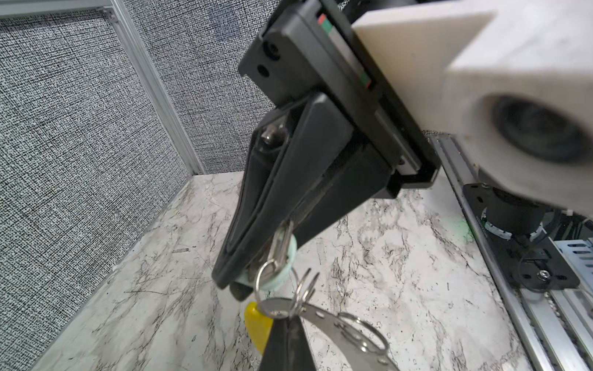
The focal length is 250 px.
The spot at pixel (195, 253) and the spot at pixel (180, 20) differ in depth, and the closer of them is the spot at pixel (195, 253).
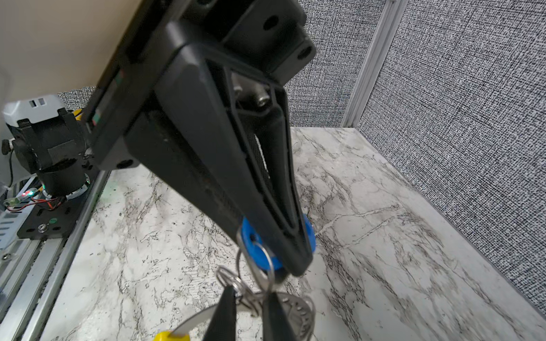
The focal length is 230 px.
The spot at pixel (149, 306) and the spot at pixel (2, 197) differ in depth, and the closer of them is the spot at pixel (149, 306).
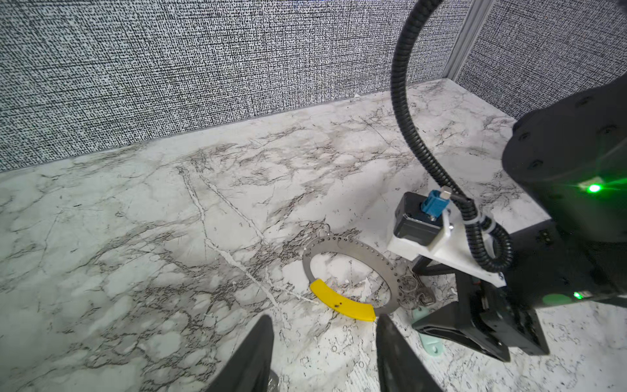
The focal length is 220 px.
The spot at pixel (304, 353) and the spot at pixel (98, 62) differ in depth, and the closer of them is the spot at pixel (304, 353).
